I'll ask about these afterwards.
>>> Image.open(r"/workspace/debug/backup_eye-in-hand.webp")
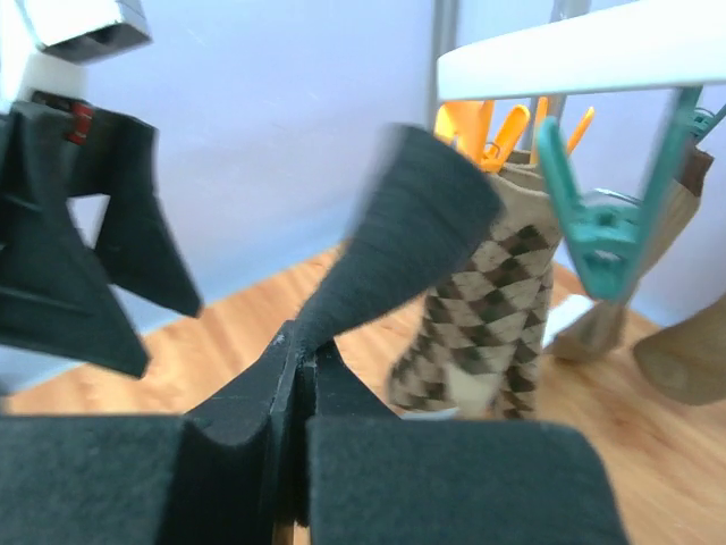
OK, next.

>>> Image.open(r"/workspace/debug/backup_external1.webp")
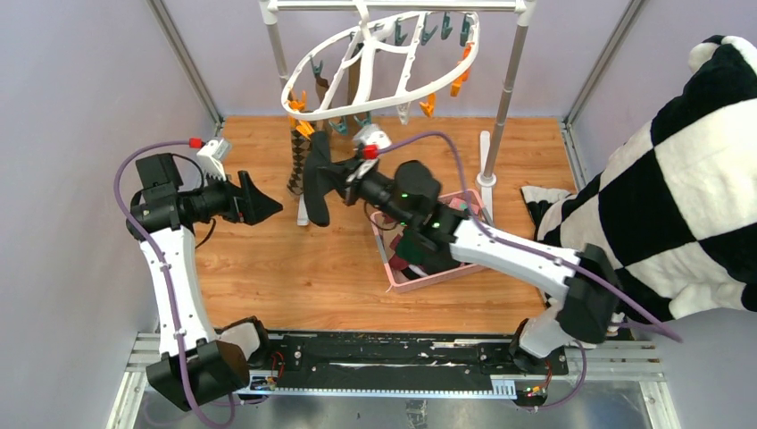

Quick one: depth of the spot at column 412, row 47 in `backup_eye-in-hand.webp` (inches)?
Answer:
Around 27.5 inches
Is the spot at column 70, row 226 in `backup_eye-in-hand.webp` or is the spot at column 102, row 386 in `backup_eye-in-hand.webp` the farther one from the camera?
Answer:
The spot at column 102, row 386 in `backup_eye-in-hand.webp`
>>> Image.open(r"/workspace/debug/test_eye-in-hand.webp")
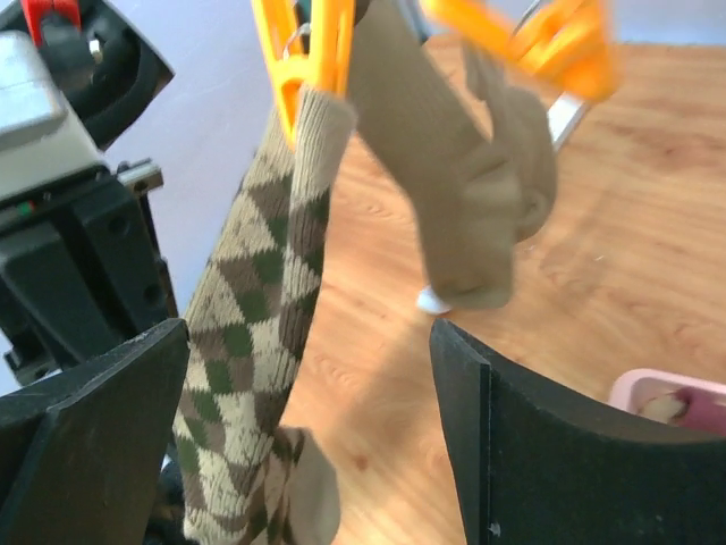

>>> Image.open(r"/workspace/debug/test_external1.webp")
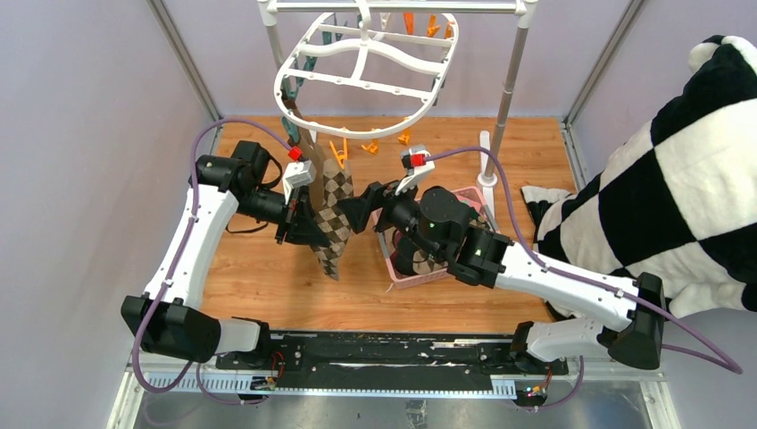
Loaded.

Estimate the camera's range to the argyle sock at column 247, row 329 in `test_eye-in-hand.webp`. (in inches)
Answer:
Around 6.5 inches
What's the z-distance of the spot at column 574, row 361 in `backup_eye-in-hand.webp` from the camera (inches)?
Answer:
Around 22.9 inches
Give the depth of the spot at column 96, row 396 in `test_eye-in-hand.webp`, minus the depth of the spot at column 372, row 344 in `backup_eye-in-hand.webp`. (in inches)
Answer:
-20.3 inches
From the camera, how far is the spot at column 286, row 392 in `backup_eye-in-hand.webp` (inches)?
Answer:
Around 3.5 inches
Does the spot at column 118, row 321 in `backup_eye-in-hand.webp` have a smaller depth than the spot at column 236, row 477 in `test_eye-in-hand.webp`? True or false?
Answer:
False
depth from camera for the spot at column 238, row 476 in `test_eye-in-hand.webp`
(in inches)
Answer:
Around 6.5 inches
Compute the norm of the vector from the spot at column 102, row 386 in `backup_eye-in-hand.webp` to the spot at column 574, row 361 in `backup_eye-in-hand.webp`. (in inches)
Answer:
Around 21.9 inches
